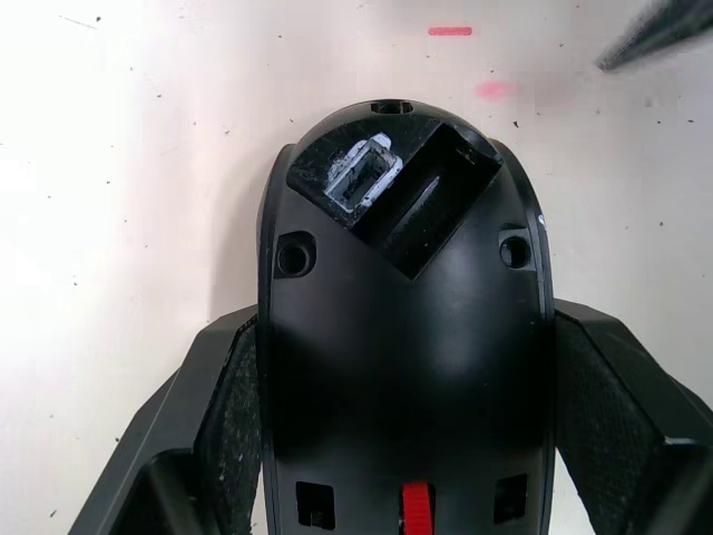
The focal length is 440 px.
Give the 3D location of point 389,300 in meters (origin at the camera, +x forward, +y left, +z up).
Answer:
(0.082, -0.006, -0.005)

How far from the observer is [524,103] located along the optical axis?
111 mm

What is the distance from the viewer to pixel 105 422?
0.098 meters

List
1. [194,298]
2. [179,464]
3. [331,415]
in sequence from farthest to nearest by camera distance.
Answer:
1. [194,298]
2. [331,415]
3. [179,464]

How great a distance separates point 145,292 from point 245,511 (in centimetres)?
5.6

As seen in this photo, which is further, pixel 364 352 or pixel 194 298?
pixel 194 298

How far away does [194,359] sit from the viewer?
7.0cm

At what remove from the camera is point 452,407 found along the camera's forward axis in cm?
8.0

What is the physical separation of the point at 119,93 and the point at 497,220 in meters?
0.098

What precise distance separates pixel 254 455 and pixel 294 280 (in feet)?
0.104

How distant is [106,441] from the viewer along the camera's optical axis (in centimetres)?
9.8

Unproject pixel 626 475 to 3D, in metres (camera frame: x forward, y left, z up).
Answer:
(0.062, -0.038, -0.029)

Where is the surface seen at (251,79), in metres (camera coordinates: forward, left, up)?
(0.110, 0.027, 0.049)

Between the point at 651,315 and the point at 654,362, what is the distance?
4.5 cm

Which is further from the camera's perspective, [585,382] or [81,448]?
[81,448]

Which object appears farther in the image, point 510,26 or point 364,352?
point 510,26

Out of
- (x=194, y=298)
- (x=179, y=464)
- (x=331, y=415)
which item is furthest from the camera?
(x=194, y=298)

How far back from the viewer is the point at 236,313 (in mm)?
86

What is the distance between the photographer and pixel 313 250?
83mm

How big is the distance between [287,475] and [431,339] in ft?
0.120

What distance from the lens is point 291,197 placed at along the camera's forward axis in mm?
84

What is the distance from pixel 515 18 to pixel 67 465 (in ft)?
0.502

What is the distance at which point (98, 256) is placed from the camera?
0.104 meters
